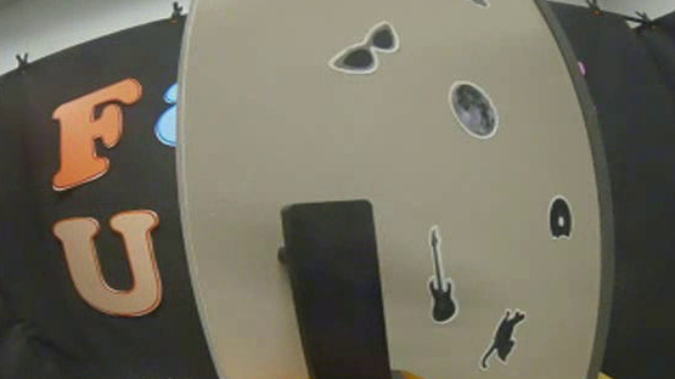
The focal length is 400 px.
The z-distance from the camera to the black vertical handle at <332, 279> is 13.3 cm.
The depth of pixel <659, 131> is 87.3 cm.
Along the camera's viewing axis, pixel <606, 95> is 91.3 cm out.
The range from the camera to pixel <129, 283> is 89.7 cm.
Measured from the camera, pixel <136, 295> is 89.2 cm away.
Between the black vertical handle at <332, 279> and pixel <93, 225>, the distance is 103.0 cm.
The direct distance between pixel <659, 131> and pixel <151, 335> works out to 155.1 cm.
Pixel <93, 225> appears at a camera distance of 92.5 cm.
